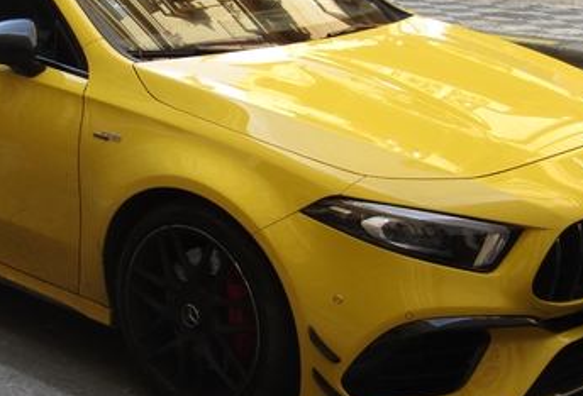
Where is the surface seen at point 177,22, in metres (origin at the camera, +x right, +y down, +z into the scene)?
(-0.39, -0.60, 4.01)

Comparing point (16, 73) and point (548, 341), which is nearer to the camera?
point (548, 341)

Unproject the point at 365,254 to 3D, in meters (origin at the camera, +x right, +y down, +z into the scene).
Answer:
(0.19, 0.15, 3.13)

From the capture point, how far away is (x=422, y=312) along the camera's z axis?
3103 millimetres

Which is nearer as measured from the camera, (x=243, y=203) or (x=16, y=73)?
(x=243, y=203)

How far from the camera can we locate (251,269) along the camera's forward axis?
331 cm

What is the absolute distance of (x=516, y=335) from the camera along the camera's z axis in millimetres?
3175

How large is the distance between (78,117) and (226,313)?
2.76ft

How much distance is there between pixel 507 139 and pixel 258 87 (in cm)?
76

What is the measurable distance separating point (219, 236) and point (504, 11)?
1066 cm

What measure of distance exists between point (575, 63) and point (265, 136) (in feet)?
25.6

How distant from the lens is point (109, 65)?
3.79 m

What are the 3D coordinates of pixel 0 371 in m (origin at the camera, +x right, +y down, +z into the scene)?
(-0.95, 0.57, 3.83)

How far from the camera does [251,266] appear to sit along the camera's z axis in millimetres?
3309

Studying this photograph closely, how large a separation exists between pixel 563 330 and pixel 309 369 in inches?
27.1

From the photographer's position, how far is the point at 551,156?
339 cm

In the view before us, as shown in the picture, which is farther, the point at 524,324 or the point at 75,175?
the point at 75,175

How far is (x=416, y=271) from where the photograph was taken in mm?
3097

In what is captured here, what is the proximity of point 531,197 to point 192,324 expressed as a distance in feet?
3.51

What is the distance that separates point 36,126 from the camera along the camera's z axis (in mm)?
3909

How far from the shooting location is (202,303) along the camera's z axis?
3.50 meters
